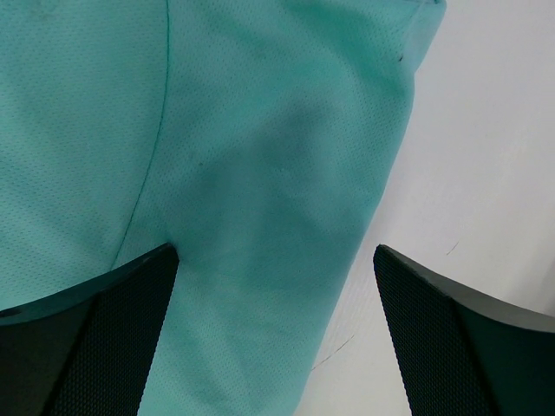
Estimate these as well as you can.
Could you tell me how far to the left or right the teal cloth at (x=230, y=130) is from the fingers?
17 millimeters to the left
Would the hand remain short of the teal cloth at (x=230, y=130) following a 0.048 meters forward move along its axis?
nope
